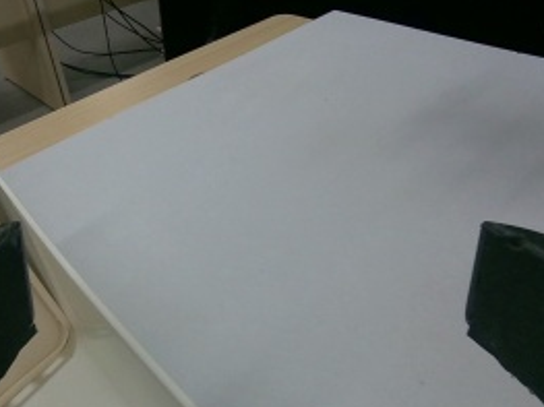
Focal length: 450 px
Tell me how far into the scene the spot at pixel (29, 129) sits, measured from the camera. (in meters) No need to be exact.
0.46
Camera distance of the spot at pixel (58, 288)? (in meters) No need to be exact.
0.21
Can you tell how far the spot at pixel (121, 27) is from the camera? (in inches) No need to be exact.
85
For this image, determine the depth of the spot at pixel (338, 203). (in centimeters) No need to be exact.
35
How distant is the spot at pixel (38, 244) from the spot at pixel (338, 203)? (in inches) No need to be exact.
9
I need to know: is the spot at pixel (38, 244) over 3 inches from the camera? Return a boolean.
true
